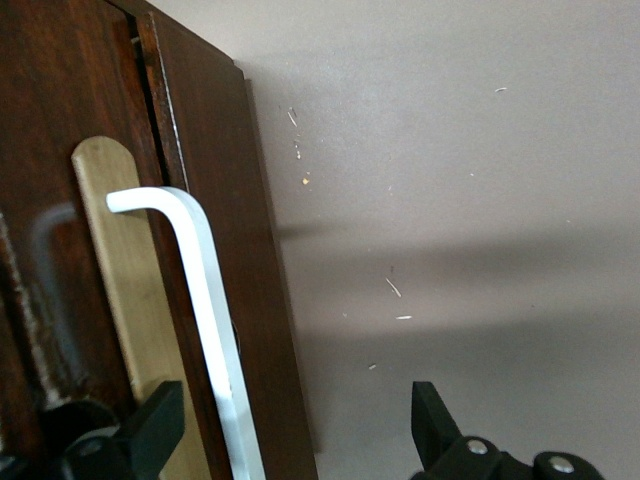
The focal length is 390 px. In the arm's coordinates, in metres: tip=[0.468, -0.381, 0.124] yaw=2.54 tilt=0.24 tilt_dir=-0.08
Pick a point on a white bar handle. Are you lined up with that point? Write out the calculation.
White bar handle: pixel (183, 210)
Where the gripper would land: (345, 291)
Offset right in the image ≈ -0.032 m
Offset up in the image ≈ 0.080 m
Image right, in the arm's axes = (cos(yaw), sin(yaw)) = (cos(2.54), sin(2.54)) = (-0.824, 0.566)
Image up, in the arm's axes = (-sin(yaw), cos(yaw)) = (-0.566, -0.824)
Move = offset right × image right + offset up × image up = -0.032 × (-0.824, 0.566) + 0.080 × (-0.566, -0.824) = (-0.019, -0.084) m
Target = tip + move = (0.468, -0.381) + (-0.019, -0.084) = (0.449, -0.465) m
Length of the move = √((-0.019)² + (-0.084)²) = 0.086 m
Lined up (within 0.02 m)? 0.086 ≥ 0.02, so no
